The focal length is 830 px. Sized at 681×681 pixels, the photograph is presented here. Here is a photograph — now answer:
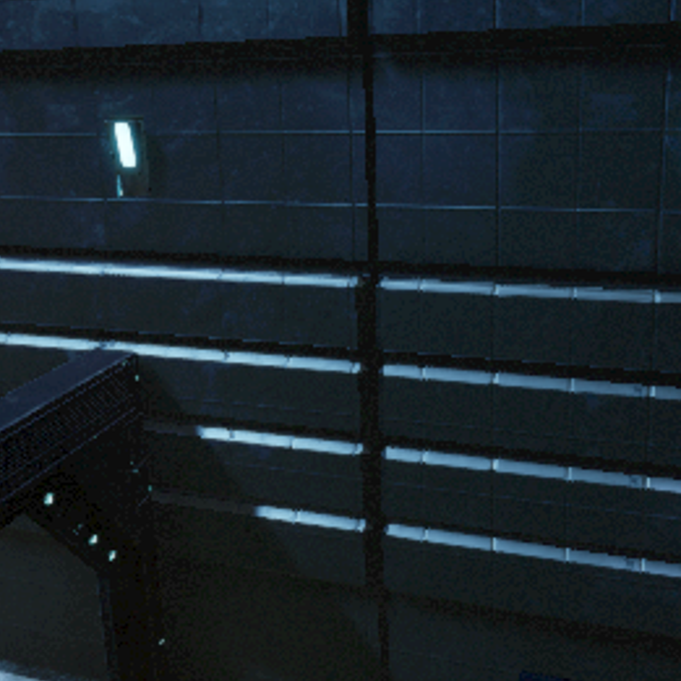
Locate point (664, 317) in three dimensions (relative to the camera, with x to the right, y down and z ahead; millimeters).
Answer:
(3025, -244, 7715)

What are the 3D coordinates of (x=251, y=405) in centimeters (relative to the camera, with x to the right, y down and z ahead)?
(-98, 69, 950)

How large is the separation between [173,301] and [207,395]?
45.0 inches

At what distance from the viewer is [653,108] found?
7.36 meters

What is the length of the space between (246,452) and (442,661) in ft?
10.8

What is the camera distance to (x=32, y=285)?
1000cm

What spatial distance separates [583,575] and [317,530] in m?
2.93

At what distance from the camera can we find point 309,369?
359 inches

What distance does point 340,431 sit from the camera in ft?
30.4

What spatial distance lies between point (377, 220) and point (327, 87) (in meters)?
1.48

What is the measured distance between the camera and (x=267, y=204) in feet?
29.2

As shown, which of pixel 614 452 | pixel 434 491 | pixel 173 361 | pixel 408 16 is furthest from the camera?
pixel 173 361

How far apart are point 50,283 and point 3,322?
3.01 feet

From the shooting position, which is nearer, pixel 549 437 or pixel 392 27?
pixel 392 27

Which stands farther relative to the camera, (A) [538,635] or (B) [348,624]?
(B) [348,624]

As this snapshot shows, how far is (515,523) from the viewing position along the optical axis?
29.1ft

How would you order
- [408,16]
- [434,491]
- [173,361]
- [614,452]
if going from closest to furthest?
[408,16], [614,452], [434,491], [173,361]

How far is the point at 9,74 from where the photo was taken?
946 cm

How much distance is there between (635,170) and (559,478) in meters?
3.17

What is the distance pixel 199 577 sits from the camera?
1079 cm

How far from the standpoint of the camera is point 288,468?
9596 mm

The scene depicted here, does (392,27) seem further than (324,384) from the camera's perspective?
No

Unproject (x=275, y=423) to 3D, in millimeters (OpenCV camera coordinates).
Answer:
(-718, 895, 9498)
